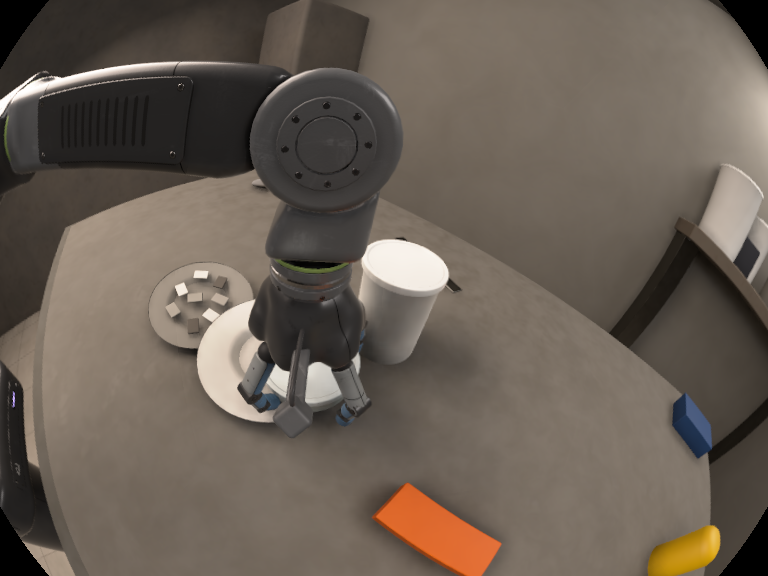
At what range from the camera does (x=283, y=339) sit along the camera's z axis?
171mm

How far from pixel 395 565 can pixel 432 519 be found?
2.55 inches

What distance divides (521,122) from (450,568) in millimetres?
1380

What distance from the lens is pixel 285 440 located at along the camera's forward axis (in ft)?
0.807

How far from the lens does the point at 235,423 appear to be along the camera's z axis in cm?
24.3

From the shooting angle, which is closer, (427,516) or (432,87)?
(427,516)

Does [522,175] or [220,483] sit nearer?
[220,483]

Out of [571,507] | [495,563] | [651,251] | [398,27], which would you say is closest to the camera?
[495,563]

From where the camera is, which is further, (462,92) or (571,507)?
(462,92)

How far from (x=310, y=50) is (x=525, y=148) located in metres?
1.224

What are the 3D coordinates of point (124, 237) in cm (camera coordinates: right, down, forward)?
(-66.3, -12.9, 44.1)

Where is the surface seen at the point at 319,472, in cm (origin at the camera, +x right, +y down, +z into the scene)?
(-6.8, 19.3, 22.7)

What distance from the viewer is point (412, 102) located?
119.8 centimetres

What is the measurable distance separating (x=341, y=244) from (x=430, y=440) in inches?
10.25

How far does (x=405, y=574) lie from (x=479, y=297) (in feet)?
1.624

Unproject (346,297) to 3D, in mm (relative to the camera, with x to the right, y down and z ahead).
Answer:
(-27, 7, 191)

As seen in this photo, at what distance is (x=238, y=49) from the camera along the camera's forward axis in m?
1.168

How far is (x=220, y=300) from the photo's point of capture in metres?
0.354

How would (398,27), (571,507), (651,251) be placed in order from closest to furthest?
(571,507) < (651,251) < (398,27)

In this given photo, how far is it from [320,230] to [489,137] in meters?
1.251

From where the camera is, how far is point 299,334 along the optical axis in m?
0.165

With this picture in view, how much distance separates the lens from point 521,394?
353 millimetres

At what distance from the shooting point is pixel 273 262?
0.517 feet
